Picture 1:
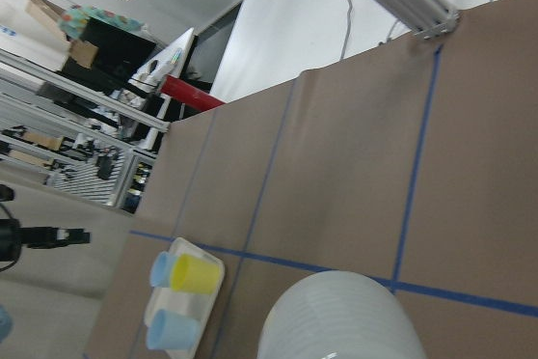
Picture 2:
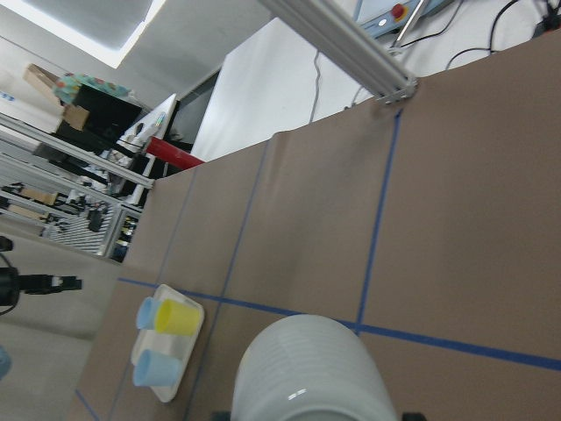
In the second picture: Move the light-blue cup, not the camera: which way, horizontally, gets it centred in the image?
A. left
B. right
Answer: B
